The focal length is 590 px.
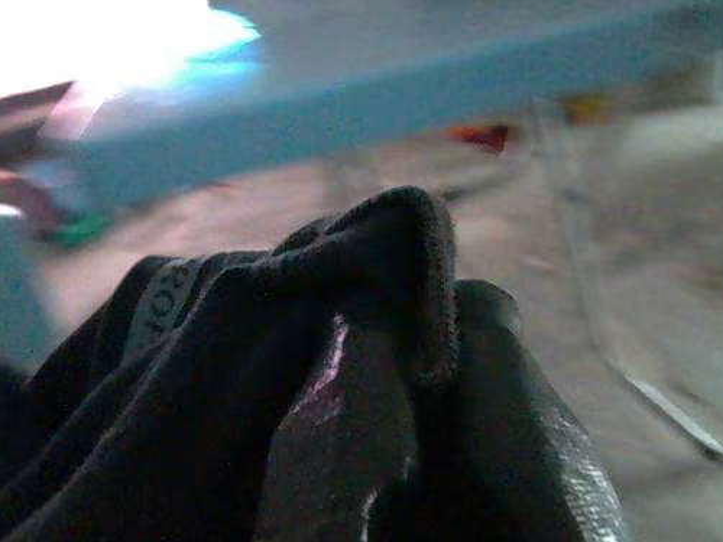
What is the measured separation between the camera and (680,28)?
0.380 meters

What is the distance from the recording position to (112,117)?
355 mm

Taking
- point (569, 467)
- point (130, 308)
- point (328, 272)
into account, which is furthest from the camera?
point (130, 308)

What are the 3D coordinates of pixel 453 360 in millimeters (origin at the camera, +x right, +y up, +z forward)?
(11, -11, 69)

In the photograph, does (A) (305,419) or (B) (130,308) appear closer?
(A) (305,419)

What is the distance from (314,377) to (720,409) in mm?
1067

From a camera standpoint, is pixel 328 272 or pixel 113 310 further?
pixel 113 310

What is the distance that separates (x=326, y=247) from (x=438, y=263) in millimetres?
18

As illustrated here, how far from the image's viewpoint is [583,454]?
2.35 inches

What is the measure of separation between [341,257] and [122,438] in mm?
38

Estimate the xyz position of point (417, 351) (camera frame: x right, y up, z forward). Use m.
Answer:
(0.007, -0.010, 0.073)

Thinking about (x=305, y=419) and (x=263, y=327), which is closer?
(x=305, y=419)

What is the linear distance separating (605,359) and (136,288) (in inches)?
36.30

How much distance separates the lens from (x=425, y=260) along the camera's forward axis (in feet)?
0.266

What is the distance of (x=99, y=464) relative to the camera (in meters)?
0.072

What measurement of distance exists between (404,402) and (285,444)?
0.013 m

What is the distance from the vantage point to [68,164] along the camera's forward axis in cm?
32.6

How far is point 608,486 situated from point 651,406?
0.984 m

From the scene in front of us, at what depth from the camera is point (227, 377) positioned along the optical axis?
3.24 inches

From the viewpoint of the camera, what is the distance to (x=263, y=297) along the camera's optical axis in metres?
0.093

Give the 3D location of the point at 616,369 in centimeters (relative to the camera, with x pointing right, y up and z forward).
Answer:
(41.6, -16.1, 93.0)

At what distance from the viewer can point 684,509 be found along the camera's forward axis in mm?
823

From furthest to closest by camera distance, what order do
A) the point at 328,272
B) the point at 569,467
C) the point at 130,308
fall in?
1. the point at 130,308
2. the point at 328,272
3. the point at 569,467
